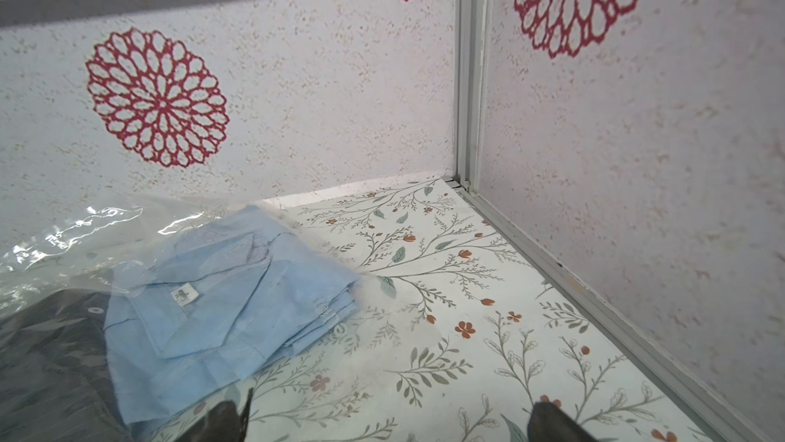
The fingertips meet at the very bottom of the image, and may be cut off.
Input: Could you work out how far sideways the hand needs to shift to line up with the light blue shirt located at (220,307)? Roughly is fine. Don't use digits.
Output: Left: sixteen centimetres.
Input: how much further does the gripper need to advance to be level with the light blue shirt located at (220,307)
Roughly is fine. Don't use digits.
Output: Seventeen centimetres.
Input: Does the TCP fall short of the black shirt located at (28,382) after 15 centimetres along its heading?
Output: No.
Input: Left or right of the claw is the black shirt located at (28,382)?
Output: Left.
